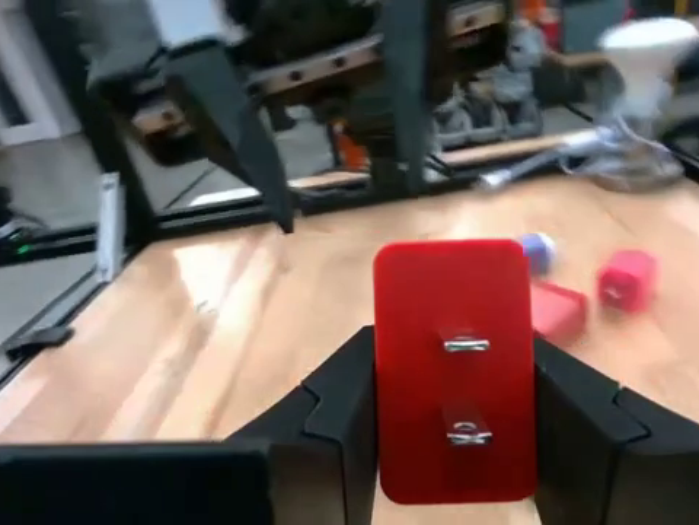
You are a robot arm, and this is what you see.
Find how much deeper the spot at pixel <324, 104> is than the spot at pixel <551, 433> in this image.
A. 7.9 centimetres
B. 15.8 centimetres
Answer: B
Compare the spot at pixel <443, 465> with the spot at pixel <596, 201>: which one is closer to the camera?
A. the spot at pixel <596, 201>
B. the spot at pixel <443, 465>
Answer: B
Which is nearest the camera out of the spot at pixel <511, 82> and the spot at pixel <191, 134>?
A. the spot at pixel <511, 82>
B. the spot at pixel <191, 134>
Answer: B
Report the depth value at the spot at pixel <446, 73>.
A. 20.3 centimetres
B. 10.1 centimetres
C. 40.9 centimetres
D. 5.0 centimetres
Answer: A
